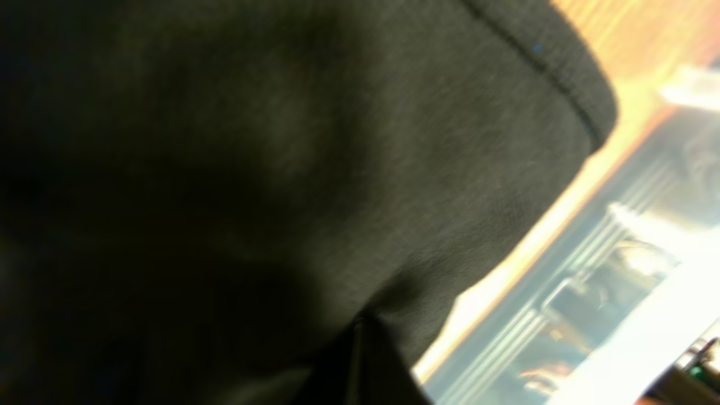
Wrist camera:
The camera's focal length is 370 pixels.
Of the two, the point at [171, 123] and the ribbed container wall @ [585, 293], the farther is the ribbed container wall @ [585, 293].
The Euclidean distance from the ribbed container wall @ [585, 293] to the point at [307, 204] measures 14.2 inches.
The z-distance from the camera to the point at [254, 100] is 4.8 inches.
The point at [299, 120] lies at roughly 5.0 inches from the camera.
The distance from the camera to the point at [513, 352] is 14.6 inches.
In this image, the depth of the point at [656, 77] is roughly 10.4 inches.
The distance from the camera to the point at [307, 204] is 5.0 inches.
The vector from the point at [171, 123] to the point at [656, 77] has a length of 12.7 inches.
